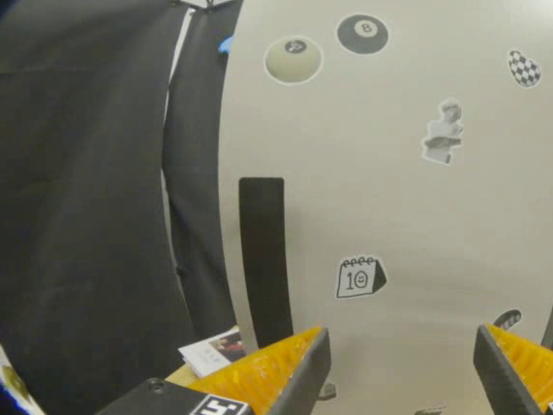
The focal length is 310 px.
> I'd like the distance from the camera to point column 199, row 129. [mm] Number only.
966
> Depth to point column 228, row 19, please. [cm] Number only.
93.0
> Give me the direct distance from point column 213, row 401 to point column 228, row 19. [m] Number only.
1.201
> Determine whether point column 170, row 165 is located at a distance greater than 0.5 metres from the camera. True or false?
True
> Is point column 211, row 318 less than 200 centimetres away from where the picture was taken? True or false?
True
